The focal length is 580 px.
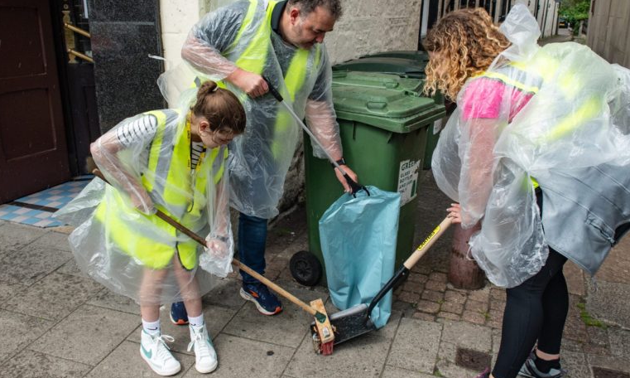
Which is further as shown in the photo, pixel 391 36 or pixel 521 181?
pixel 391 36

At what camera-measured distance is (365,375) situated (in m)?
2.70

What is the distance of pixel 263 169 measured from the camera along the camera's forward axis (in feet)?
10.0

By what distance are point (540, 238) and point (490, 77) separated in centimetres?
63

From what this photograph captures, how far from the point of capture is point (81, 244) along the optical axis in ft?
8.68

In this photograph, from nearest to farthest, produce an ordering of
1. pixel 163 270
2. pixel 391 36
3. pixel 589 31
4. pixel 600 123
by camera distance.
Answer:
pixel 600 123, pixel 163 270, pixel 391 36, pixel 589 31

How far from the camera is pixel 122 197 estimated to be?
2480 mm

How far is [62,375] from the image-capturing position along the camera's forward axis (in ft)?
8.76

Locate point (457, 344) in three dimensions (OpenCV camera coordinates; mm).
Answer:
(726, 791, 2945)

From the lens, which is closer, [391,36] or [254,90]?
[254,90]

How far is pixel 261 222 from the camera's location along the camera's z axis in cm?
315

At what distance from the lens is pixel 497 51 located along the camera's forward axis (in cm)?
227

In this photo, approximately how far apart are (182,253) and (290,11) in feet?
4.00

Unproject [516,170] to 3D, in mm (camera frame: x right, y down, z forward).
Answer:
(765, -71, 2195)

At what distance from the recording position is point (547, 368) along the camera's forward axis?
2.61 meters

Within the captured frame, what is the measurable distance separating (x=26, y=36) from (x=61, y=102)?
60cm

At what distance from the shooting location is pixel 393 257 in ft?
9.94

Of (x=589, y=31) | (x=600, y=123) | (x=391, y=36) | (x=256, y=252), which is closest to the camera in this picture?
(x=600, y=123)

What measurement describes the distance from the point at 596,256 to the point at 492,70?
0.80 metres

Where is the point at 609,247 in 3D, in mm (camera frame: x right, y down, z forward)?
(1124, 223, 2191)

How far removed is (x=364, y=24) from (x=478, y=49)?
3.78 m

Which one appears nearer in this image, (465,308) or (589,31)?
(465,308)

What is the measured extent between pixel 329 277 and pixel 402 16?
4726mm
